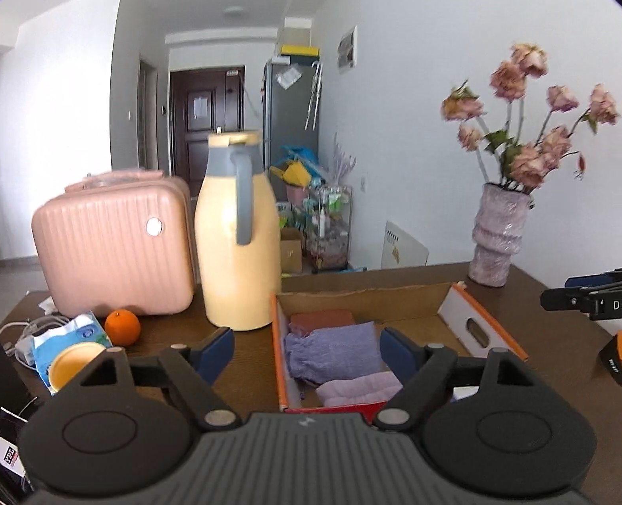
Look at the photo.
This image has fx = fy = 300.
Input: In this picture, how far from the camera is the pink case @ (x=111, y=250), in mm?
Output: 405 mm
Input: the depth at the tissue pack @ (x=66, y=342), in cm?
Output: 30.4 cm
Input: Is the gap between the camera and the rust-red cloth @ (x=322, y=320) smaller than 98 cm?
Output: Yes
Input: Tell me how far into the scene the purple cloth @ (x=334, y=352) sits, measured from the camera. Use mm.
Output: 374 mm
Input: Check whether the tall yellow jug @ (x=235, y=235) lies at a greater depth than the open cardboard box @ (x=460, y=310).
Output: No
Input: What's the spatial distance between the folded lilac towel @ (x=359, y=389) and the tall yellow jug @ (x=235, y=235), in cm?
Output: 25.9 cm
